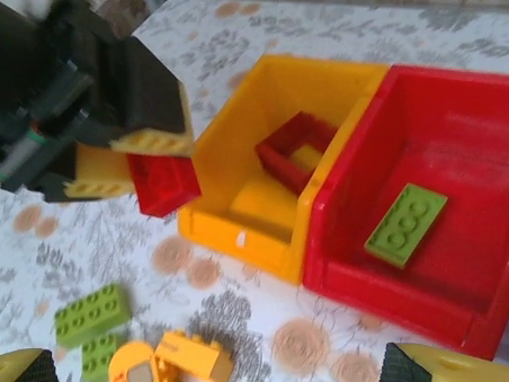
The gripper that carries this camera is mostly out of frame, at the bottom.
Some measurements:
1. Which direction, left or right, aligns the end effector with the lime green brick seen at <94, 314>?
left
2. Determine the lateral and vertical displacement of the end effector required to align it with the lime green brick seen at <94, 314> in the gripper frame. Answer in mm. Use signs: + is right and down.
(-101, +175)
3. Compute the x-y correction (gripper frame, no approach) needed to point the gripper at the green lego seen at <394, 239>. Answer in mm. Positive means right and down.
(+133, +91)
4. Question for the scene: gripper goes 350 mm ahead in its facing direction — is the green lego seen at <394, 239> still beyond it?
No
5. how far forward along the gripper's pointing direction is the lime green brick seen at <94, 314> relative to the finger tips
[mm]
227
